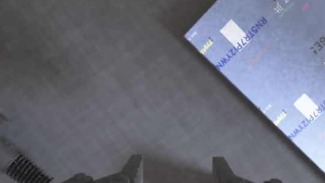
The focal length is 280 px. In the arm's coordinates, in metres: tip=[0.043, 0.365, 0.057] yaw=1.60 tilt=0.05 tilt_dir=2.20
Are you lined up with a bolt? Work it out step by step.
Bolt: at (8, 153)
Spot straight below the gripper: (174, 134)
Offset right in the image: about -0.102 m
Offset up in the image: about -0.005 m
Image right, in the arm's axes = (cos(yaw), sin(yaw)) = (cos(1.60), sin(1.60)) = (-0.029, 1.000)
Image up, in the arm's axes = (-sin(yaw), cos(yaw)) = (-1.000, -0.029)
Move = offset right * image right + offset up * image up = -0.102 * (-0.029, 1.000) + (-0.005) * (-1.000, -0.029) = (0.008, -0.102) m
New position = tip + move = (0.043, 0.365) + (0.008, -0.102) = (0.051, 0.263) m
Distance to move = sqrt(0.008^2 + (-0.102)^2) = 0.102 m
Lined up (within 0.02 m)? 0.102 >= 0.02, so no
